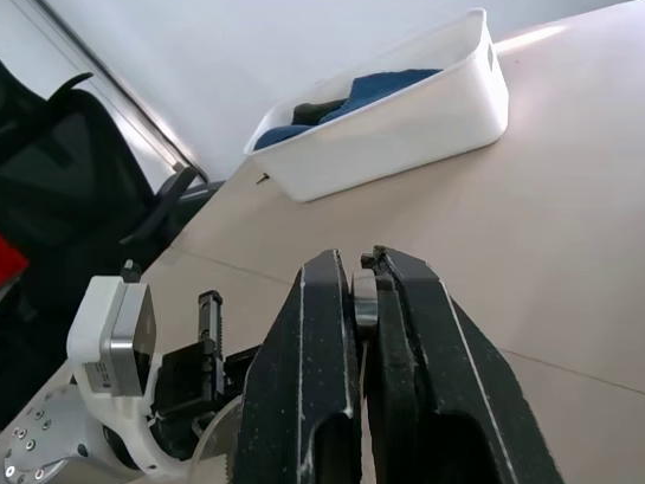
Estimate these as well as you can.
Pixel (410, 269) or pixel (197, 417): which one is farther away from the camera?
pixel (197, 417)
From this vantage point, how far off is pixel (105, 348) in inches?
approx. 8 in
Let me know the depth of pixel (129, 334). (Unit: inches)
approx. 8 in
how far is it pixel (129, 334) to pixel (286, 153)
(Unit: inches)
approx. 12 in
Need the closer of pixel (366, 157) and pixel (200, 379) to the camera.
pixel (200, 379)
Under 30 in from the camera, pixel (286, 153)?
yes
